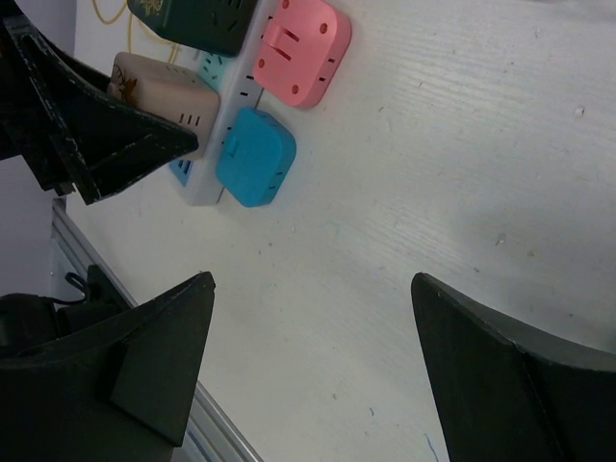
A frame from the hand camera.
**Along the gripper's forward direction, how far do the fingertips have left to the pink plastic plug at (306, 38) in centimeters? Just the number.**
16.4

**State the distance between the gripper fingertips and the dark green cube adapter at (213, 26). Report lengths in centimeters. Just the number.**
17.8

**Which way should I jog the tool to line it up with the long white plastic power strip at (193, 178), left or right?**
left

**How far across, left or right, is the pink plastic plug at (306, 38) from the jaws in centimeters? Just the number. Use signs: + is right.**
-0.5

**depth from camera for the long white plastic power strip at (193, 178)
Report lengths in centimeters. Just the number.**
31.4

